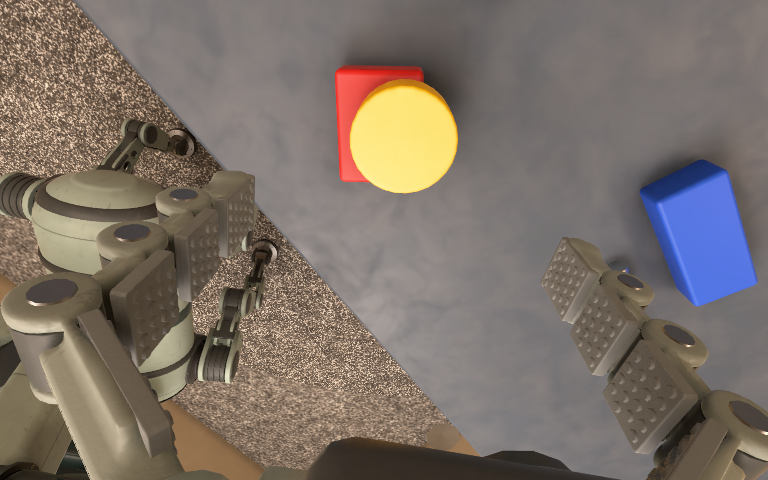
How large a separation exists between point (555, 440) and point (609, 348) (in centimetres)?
45.6

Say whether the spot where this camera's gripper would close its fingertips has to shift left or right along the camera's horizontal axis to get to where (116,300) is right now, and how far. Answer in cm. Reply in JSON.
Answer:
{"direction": "left", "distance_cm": 6.3}

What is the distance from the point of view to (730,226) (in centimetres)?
29.7

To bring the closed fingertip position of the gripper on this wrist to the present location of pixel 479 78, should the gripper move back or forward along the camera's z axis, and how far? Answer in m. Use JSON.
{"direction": "forward", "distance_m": 0.132}

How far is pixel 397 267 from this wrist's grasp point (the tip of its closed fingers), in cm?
21.9

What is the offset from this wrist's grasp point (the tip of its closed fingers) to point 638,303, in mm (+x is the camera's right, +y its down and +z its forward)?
(69, 23, -32)

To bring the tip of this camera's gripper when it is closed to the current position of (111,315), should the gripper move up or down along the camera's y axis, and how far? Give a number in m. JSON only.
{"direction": "down", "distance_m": 0.020}

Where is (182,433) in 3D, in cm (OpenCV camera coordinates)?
(-95.4, 91.6, 182.9)

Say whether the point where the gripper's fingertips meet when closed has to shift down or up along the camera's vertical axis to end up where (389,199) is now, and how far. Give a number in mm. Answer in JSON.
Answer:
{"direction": "up", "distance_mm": 31}

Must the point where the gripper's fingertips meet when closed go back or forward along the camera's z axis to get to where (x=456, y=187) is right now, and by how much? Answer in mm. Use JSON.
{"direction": "forward", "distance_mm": 174}

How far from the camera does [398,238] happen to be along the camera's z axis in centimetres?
35.1

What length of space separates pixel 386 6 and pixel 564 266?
8.54 inches

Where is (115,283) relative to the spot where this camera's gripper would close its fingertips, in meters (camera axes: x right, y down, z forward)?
(-0.067, 0.013, -0.064)

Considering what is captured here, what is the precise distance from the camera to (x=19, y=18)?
107.4 cm

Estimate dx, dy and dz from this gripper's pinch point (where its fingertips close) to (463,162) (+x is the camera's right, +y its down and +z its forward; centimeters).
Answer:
(5.6, -5.9, 16.4)

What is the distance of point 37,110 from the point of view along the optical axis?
1.199 metres

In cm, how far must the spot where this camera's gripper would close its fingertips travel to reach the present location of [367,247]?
20.9

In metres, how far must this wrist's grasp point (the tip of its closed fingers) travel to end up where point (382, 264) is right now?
0.218

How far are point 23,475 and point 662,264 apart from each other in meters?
0.705

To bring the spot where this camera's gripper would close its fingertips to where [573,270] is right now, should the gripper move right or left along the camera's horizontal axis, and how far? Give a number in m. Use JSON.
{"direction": "right", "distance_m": 0.058}
